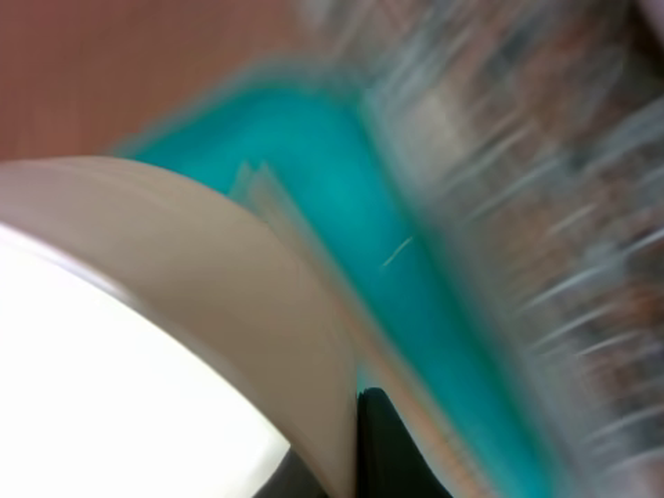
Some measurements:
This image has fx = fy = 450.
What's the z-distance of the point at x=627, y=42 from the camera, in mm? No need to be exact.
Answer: 214 millimeters
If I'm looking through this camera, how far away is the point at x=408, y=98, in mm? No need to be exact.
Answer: 233 millimeters
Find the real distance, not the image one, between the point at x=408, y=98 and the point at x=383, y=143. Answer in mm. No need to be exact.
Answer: 26 millimeters
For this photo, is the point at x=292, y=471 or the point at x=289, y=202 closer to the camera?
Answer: the point at x=292, y=471
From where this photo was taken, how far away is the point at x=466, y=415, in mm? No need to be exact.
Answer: 231 millimeters
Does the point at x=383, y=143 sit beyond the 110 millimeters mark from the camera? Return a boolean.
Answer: true
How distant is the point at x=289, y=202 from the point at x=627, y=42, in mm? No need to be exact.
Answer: 189 millimeters
